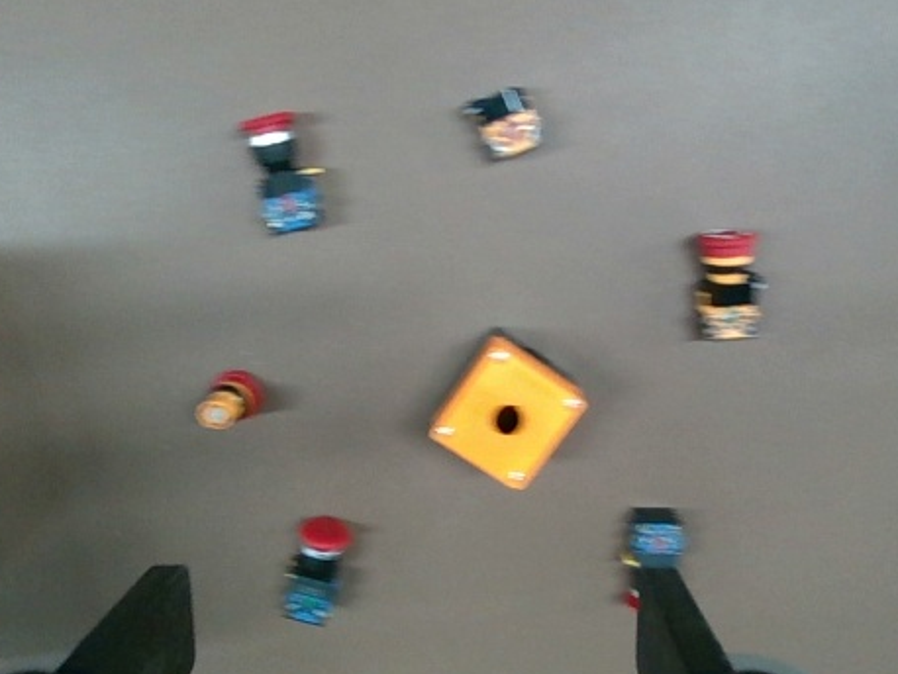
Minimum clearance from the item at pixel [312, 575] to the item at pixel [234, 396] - 9.2 centimetres
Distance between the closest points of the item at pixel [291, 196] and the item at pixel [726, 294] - 25.8 centimetres
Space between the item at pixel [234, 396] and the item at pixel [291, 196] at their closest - 11.6 centimetres
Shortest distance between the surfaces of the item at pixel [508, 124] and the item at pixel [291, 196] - 10.3 centimetres
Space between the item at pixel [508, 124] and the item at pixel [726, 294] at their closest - 12.8 centimetres
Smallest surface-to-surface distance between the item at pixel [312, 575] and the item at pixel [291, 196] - 22.0 centimetres
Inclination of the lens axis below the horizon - 76 deg
